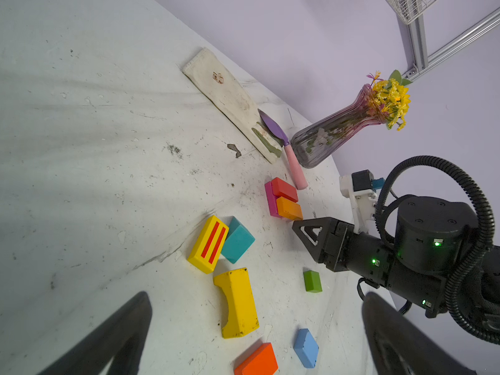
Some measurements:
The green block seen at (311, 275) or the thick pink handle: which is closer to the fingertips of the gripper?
green block

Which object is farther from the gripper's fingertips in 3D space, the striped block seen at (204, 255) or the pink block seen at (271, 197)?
pink block

